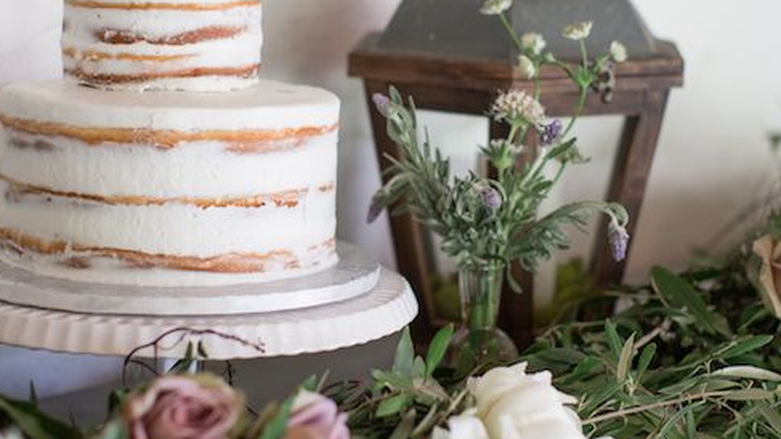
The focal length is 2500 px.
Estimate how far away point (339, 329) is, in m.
1.412
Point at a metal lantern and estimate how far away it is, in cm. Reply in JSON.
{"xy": [488, 58], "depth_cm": 165.2}
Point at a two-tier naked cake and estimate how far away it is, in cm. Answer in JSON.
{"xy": [167, 79], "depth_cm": 147.1}
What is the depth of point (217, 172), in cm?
142.6
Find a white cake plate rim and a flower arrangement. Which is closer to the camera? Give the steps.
White cake plate rim: pixel (161, 298), depth ≈ 140.1 cm
Flower arrangement: pixel (504, 172), depth ≈ 158.5 cm
Comparison: 140.1 < 158.5
Closer: white cake plate rim
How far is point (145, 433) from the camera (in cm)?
121.9
